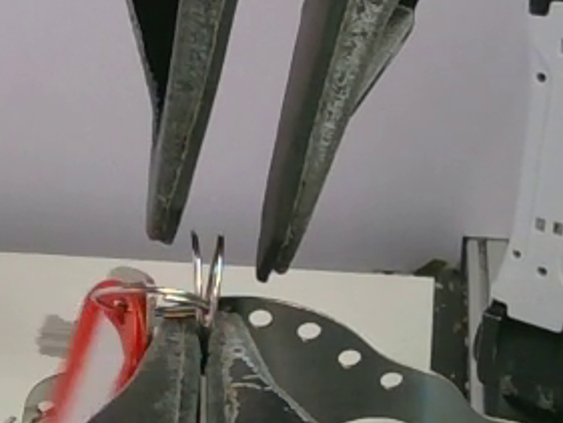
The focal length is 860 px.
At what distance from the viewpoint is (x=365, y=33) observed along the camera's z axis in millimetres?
135

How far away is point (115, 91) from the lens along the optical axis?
89.7 cm

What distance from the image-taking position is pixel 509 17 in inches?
31.40

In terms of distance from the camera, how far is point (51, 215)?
3.223 ft

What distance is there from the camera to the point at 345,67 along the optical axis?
0.14 meters

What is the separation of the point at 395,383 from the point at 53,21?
2.572 feet

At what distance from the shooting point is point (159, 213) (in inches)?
5.42

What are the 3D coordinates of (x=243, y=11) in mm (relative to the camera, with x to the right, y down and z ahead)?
(-39, -193, 836)

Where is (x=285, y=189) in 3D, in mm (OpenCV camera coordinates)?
(0, -4, 139)

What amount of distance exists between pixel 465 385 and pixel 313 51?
2.055 ft

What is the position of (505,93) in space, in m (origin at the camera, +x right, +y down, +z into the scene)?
(0.210, -0.112, 0.834)

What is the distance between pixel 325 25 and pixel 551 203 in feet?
1.29

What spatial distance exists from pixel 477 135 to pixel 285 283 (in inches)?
9.38

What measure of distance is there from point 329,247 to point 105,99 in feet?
0.95

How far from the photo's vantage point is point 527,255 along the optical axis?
20.51 inches

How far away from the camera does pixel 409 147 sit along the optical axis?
0.88 metres

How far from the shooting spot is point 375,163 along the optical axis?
2.919 feet

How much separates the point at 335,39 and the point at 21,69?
0.83 m
